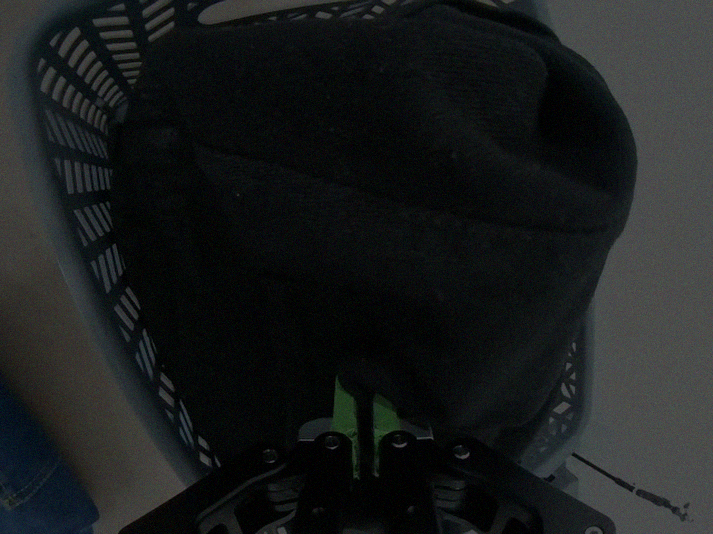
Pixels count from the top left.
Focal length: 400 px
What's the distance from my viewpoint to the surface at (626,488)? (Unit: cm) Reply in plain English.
From the viewpoint of this photo, the surface at (626,488) is 131.4 cm away.

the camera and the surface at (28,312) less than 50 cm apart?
Yes.

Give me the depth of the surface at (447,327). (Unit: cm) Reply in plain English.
The surface at (447,327) is at a depth of 10.2 cm.

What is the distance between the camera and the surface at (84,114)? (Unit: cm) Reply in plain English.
The estimated depth of the surface at (84,114) from the camera is 14.1 cm.

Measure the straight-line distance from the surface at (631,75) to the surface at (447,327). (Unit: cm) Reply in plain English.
Between the surface at (631,75) and the surface at (447,327), the distance is 142.6 cm.

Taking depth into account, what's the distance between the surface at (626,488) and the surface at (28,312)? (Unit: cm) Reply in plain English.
A string stretched from the surface at (626,488) to the surface at (28,312) would measure 205.0 cm.

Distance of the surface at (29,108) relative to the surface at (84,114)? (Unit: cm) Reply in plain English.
As the crow flies, the surface at (84,114) to the surface at (29,108) is 6.7 cm.

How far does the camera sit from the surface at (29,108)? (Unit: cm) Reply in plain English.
From the lens, the surface at (29,108) is about 8.3 cm away.

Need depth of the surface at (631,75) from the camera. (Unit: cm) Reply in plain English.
The surface at (631,75) sits 99.8 cm from the camera.

